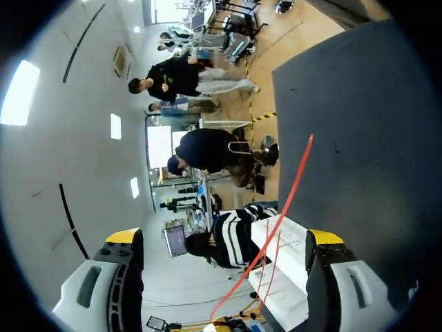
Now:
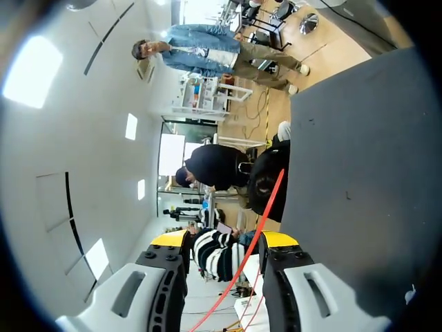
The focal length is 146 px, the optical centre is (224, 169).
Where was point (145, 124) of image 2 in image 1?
[129, 121]
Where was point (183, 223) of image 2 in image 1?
[181, 213]
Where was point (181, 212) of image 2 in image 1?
[178, 203]
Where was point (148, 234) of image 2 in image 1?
[148, 230]
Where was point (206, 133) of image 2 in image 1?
[190, 121]
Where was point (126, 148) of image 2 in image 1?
[113, 148]
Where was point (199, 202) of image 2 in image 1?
[194, 190]
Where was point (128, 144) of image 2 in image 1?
[115, 144]
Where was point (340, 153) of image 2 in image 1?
[323, 114]
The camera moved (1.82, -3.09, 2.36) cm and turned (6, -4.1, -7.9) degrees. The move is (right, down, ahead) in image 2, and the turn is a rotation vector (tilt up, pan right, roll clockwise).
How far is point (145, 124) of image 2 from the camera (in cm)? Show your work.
Match in image 1: (129, 121)
Lens distortion: too large to triangulate
Depth ≈ 380.7 cm
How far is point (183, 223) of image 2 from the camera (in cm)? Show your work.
Match in image 1: (181, 213)
Lens distortion: small
Without the rotation = (181, 213) rotated by (-6, 4.1, 7.9) degrees = (184, 223)
Shift in x = 184 - 183 = 1 px, too small to triangulate
Depth ≈ 484.0 cm
